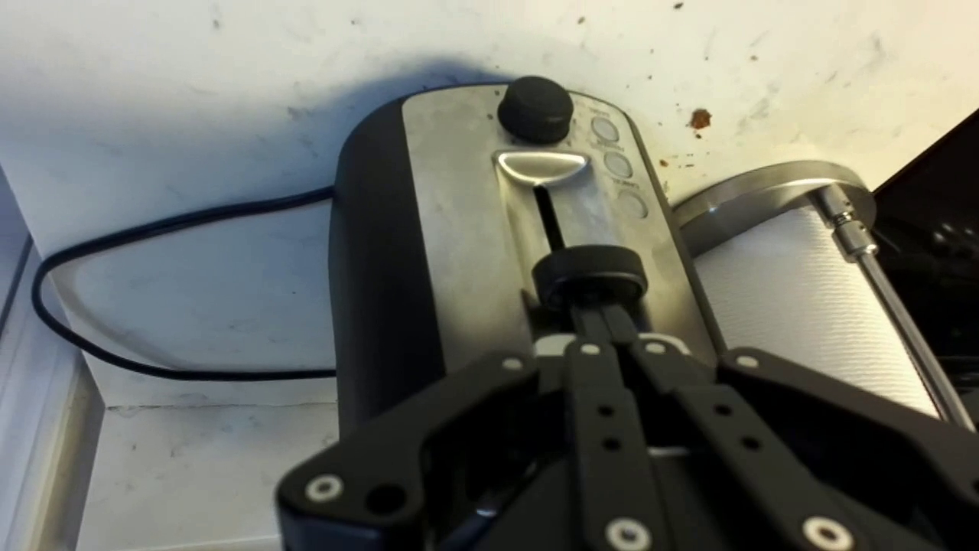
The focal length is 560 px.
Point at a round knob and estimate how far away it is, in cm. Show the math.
Position in the image: (535, 109)
Endpoints: (503, 98), (570, 121)
Size in pixels = sqrt((570 - 503)^2 + (121 - 98)^2) = 71 px
True size: about 2.7 cm
Distance = focal length * true size / size in pixels = 560 * 2.7 / 71 = 21.3 cm
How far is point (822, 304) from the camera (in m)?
0.323
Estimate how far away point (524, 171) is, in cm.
21.2
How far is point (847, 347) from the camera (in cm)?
31.0
